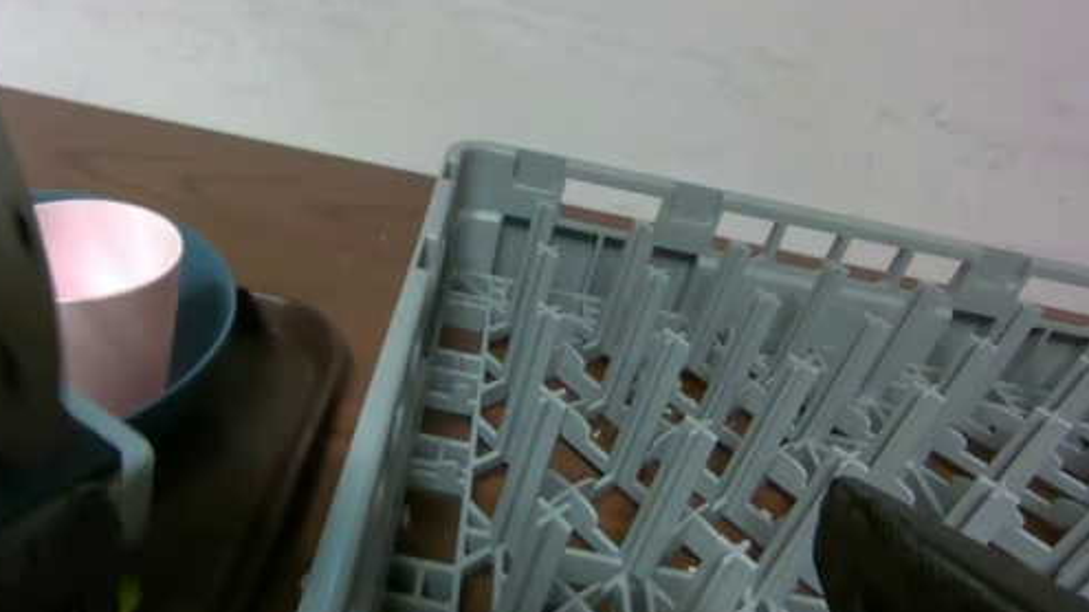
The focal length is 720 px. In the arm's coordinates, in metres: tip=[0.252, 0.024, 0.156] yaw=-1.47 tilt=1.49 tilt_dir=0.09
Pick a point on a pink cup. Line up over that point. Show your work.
Pink cup: at (115, 247)
Spot straight below the gripper: below the picture
Gap right in the picture ≈ -0.134 m
Gap up in the picture ≈ 0.203 m
Picture right, in the arm's axes = (cos(yaw), sin(yaw)) = (cos(-1.47), sin(-1.47)) = (0.101, -0.995)
Picture up, in the arm's axes = (-sin(yaw), cos(yaw)) = (0.995, 0.101)
Move = gap right · picture right + gap up · picture up = -0.134 · (0.101, -0.995) + 0.203 · (0.995, 0.101) = (0.188, 0.154) m
Target = tip + move = (0.252, 0.024) + (0.188, 0.154) = (0.440, 0.178) m
Distance to move = √(0.188² + 0.154²) = 0.243 m
Lined up before moving (within 0.02 m)? 0.243 ≥ 0.02, so no
